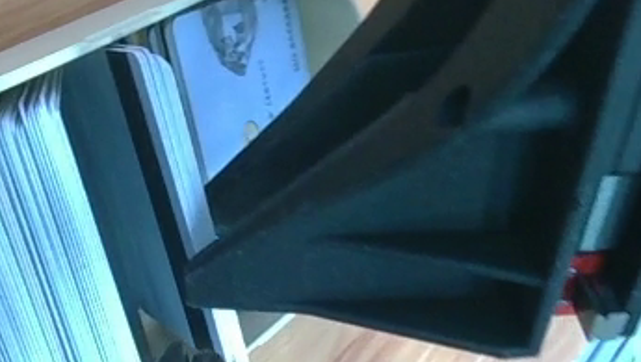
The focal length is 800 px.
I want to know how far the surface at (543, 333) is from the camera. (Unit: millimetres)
179 mm

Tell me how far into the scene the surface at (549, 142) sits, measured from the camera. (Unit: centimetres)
15.9 cm

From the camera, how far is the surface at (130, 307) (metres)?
0.186 m

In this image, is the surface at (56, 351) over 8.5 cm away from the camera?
yes

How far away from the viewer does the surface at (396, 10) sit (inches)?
7.2 in

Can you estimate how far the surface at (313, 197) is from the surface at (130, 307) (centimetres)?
5.4 cm

